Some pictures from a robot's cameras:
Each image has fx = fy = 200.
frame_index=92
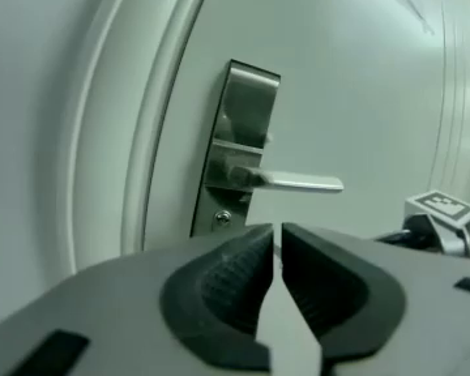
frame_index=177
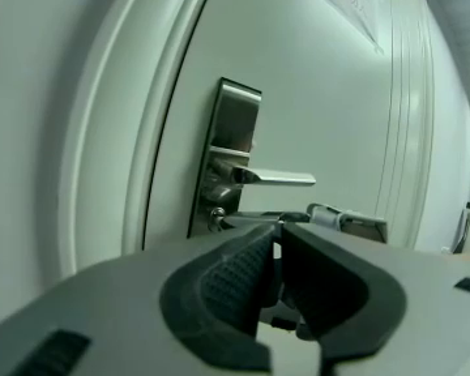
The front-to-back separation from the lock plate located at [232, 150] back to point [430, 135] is 0.28 meters.
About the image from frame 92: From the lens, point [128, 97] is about 0.20 meters away.
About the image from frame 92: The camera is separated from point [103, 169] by 0.22 meters.
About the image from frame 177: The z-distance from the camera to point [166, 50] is 0.22 meters.
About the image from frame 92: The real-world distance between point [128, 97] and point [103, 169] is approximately 0.09 meters.
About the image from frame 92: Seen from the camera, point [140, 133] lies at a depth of 0.22 meters.
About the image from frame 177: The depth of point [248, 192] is 0.32 meters.
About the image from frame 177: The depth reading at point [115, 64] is 0.19 meters.
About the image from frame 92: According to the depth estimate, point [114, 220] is 0.24 meters from the camera.
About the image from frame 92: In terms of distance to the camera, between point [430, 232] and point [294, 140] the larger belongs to point [294, 140].
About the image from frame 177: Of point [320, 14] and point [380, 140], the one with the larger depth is point [380, 140].
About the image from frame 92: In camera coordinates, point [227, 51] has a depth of 0.20 meters.
